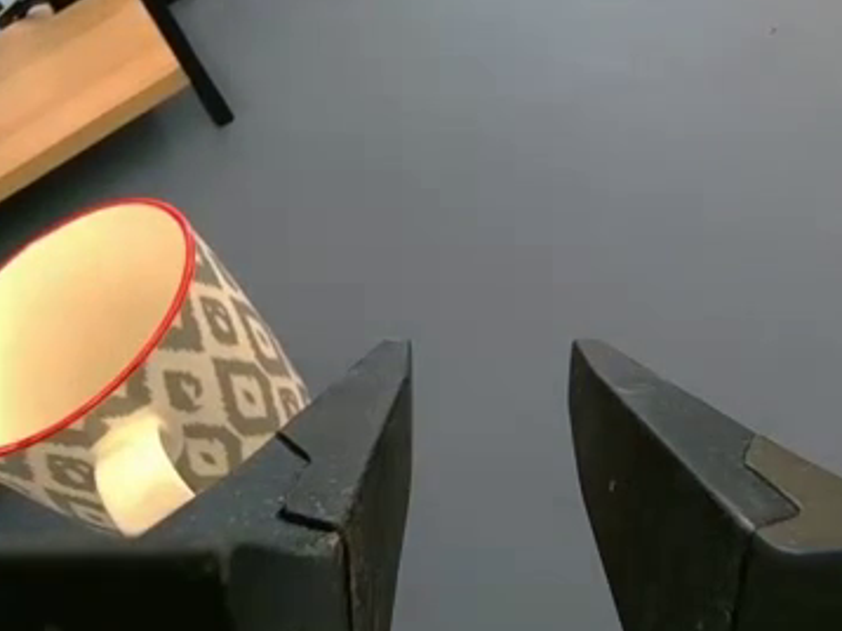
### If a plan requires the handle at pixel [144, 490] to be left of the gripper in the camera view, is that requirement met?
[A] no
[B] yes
B

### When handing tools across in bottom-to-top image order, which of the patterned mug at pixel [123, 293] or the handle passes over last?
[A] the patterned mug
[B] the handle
A

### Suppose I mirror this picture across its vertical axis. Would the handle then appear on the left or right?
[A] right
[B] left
A

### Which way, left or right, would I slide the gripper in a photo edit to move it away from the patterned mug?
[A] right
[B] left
A

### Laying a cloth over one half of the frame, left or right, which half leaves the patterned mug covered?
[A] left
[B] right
A

